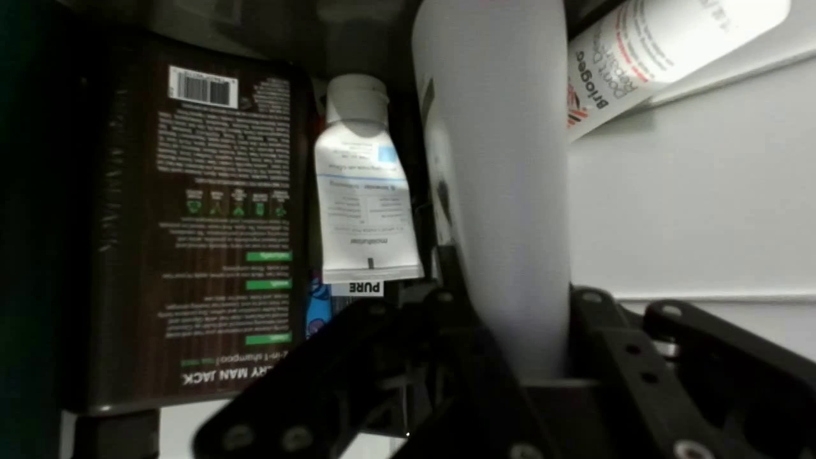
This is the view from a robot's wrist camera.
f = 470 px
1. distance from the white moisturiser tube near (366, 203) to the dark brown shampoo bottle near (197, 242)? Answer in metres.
0.071
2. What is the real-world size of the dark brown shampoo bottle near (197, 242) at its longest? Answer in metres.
0.133
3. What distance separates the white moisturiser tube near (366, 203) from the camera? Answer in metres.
0.209
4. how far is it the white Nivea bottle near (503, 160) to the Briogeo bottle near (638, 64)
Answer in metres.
0.070
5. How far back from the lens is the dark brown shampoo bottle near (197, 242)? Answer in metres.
0.173
